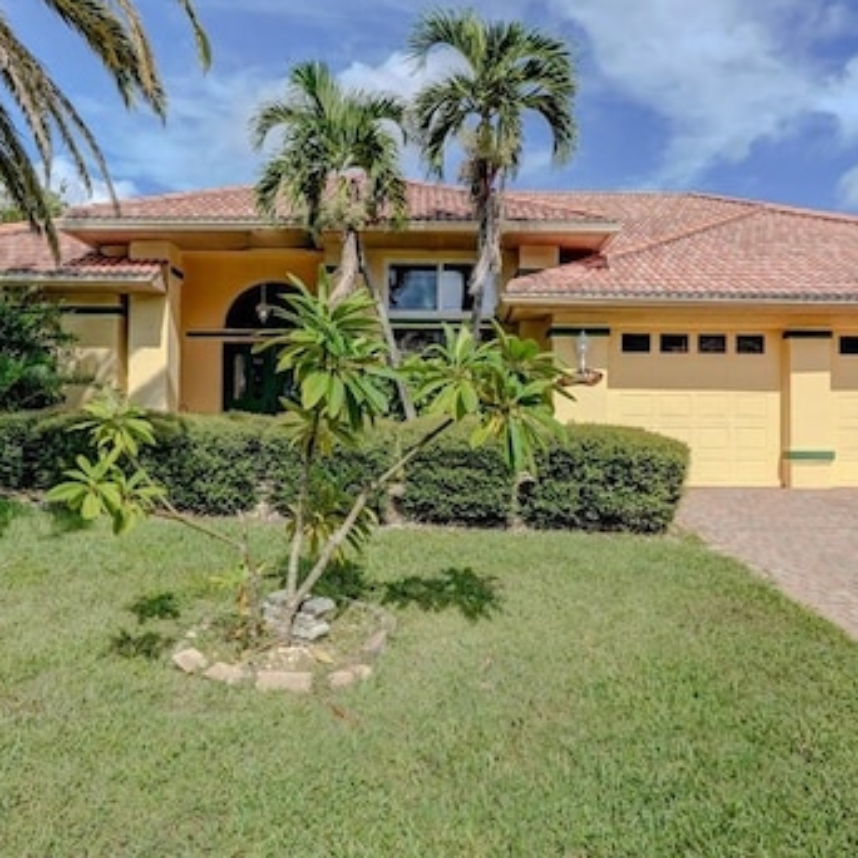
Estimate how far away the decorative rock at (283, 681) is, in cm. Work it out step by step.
Endpoints: (254, 680), (314, 682)
True size ≈ 37.4 cm
Size in pixels = √((314 - 254)² + (682 - 680)²) = 60 px
Focal length ≈ 700 px
Depth = focal length × true size / size in pixels = 700 × 37.4 / 60 = 436.3 cm
